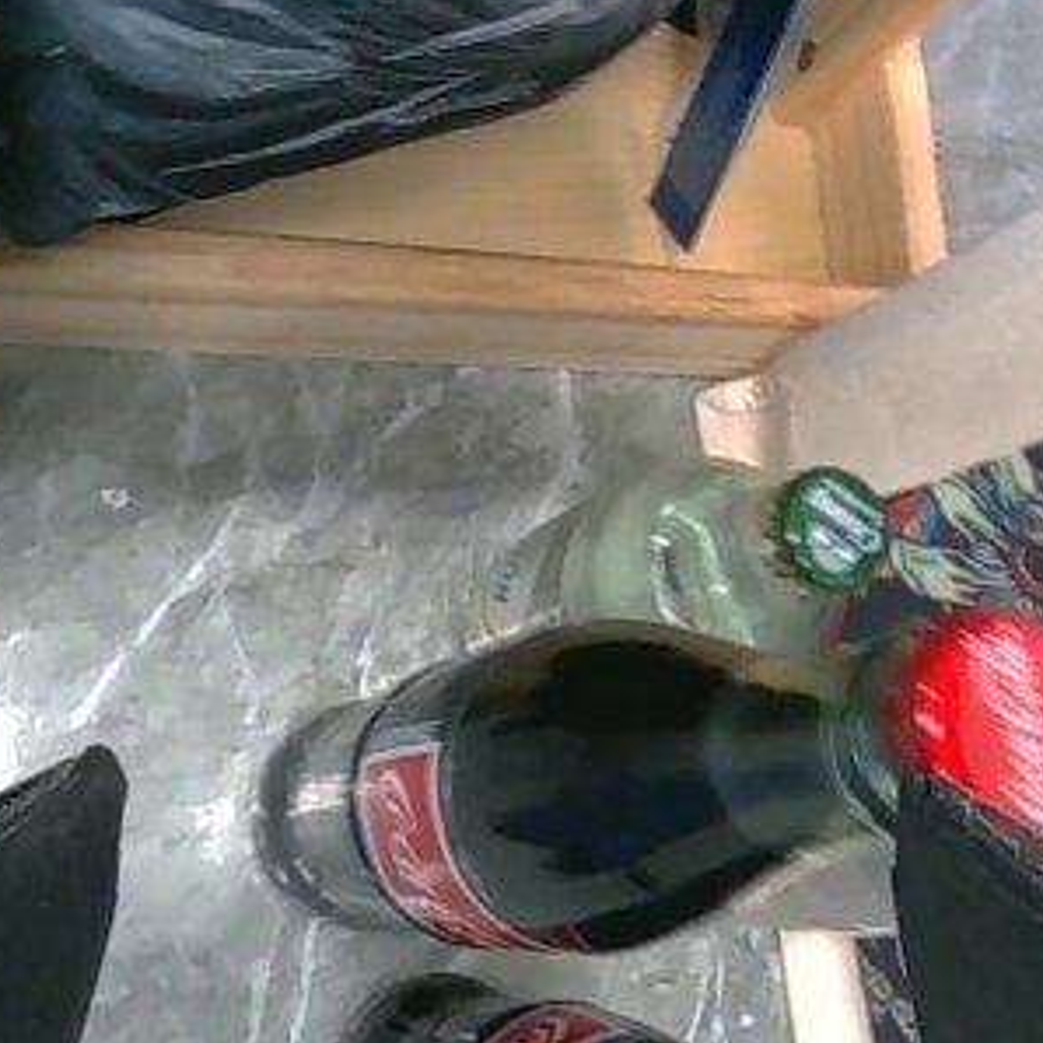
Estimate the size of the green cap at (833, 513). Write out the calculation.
Actual span ≈ 2.6 cm
Edges: (833, 467), (833, 589)
Apparent span = 589 - 467 = 122 px
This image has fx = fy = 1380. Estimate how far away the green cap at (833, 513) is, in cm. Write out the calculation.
Depth = focal length × actual span / apparent span = 1380 × 2.6 / 122 = 29.4 cm
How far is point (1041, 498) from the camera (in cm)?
35.3
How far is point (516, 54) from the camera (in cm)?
24.8
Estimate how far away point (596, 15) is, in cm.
24.7
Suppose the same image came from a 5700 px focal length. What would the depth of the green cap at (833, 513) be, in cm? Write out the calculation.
Depth = focal length × actual span / apparent span = 5700 × 2.6 / 122 = 121.5 cm
